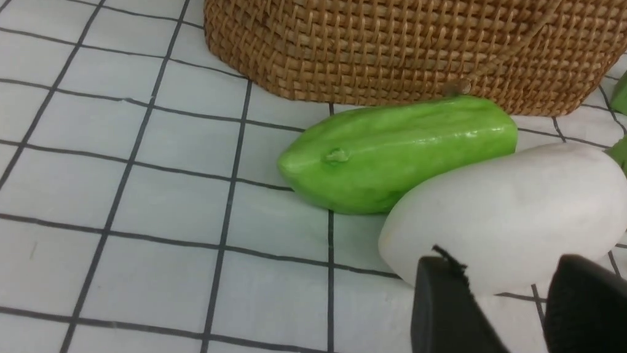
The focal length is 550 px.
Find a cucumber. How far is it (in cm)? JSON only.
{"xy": [354, 162], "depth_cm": 23.2}
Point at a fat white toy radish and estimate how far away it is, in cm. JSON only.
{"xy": [529, 206], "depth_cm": 20.9}
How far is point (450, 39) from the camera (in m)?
0.284
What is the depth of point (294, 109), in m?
0.297
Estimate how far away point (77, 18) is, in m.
0.311
